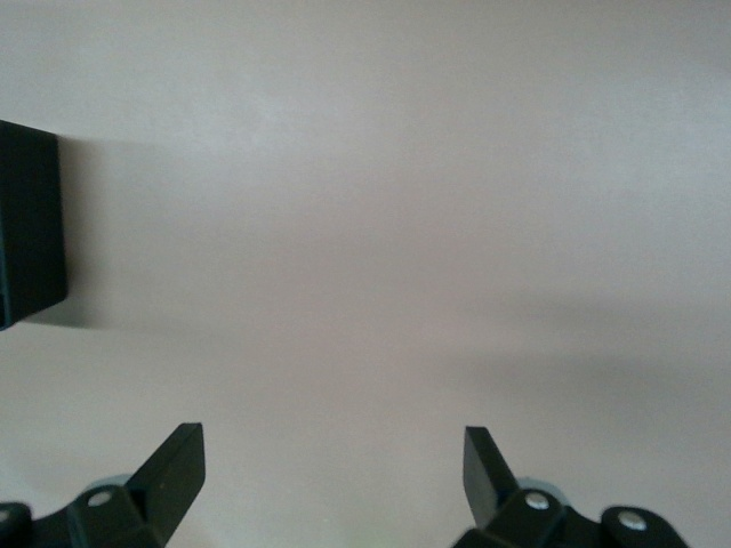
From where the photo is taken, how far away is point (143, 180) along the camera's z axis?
56.0 centimetres

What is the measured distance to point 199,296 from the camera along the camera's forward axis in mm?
582

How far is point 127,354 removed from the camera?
1.993 feet

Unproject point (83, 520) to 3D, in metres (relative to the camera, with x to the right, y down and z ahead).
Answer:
(-0.065, 0.056, 0.100)

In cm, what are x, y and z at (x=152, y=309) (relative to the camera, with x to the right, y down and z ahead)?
(-29.0, 4.6, 59.2)

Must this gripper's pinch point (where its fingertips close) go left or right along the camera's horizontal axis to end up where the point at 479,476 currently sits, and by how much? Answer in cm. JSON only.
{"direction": "right", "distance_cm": 4.3}

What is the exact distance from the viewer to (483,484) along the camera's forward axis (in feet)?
0.401

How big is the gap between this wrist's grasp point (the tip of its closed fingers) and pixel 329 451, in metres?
0.479

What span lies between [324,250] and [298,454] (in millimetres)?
289

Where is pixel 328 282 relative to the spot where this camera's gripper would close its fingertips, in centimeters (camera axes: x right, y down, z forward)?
(-4.0, -5.1, 39.8)

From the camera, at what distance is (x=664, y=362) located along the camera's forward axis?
53.9 cm

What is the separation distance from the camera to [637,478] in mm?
568

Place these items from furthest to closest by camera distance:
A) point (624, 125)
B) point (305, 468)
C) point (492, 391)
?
1. point (305, 468)
2. point (492, 391)
3. point (624, 125)

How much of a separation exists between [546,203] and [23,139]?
2.022ft

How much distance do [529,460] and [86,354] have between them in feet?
2.042

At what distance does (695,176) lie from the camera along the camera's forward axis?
1.632 feet

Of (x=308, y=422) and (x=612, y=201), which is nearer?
(x=612, y=201)

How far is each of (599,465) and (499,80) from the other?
498 millimetres

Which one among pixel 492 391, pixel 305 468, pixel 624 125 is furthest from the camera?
pixel 305 468

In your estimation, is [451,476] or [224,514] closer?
[451,476]

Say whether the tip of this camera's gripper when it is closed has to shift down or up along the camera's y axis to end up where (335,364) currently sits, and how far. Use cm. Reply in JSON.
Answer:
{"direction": "down", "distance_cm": 5.7}

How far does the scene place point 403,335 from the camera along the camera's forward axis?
1.851ft

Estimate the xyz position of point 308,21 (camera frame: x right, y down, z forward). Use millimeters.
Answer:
(-69, -294, 506)

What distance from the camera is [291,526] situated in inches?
24.91

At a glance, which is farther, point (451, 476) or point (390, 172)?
point (451, 476)

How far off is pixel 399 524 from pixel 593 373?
335 millimetres

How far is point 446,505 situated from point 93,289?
22.22 inches
